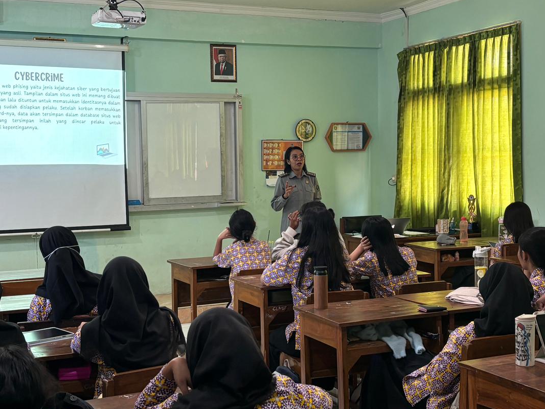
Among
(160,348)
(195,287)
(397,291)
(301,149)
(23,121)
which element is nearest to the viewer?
(160,348)

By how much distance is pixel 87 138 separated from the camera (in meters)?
7.20

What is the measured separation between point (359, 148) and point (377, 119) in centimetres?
43

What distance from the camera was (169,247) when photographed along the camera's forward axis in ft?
25.2

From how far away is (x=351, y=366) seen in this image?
3.21 meters

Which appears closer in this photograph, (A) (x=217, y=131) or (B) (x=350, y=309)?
(B) (x=350, y=309)

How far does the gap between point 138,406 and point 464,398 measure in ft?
3.62

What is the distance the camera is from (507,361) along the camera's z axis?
240 centimetres

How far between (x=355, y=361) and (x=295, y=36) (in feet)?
18.2

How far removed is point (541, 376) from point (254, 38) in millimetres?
6235

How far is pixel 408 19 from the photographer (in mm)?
8003

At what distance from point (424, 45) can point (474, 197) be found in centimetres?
184

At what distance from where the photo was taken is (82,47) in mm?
7086

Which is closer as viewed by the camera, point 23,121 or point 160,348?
point 160,348

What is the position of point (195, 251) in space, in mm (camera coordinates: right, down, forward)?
(-847, 517, 7827)

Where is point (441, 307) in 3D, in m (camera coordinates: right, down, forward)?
(0.80, 0.49, 3.40)

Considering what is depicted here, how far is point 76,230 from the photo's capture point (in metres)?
7.21

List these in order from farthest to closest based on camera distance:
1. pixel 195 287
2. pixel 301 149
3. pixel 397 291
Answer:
pixel 301 149 > pixel 195 287 > pixel 397 291

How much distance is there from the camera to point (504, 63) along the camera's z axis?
6700 mm

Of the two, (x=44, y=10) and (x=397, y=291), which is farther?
(x=44, y=10)

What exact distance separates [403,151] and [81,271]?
4.90m

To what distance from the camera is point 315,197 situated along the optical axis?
6805mm

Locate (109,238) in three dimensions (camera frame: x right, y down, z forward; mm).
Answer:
(-1686, 350, 7395)
